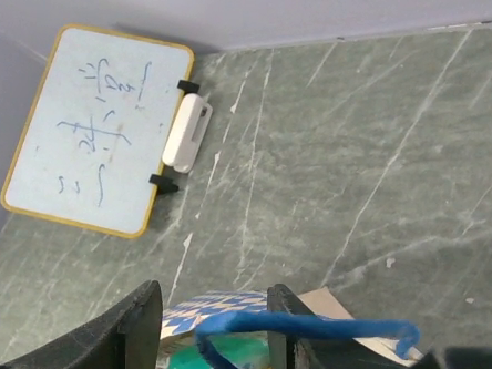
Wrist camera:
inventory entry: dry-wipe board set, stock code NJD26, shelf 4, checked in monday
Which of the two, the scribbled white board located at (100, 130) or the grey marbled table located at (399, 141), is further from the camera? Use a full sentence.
Of the two, the scribbled white board located at (100, 130) and the grey marbled table located at (399, 141), the farther is the scribbled white board.
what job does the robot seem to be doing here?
it looks like it's getting ready to wipe the writing off a small whiteboard.
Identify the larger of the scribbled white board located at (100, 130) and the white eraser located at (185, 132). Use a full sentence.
Of the two objects, the scribbled white board located at (100, 130) and the white eraser located at (185, 132), the larger is the scribbled white board.
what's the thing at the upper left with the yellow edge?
it's a small whiteboard with dark marker scribbles on it.
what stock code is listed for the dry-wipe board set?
the stock code listed is NJD26.
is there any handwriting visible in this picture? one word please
yes
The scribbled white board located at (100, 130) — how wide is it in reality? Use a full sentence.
Width-wise, the scribbled white board located at (100, 130) comes in at 203 mm.
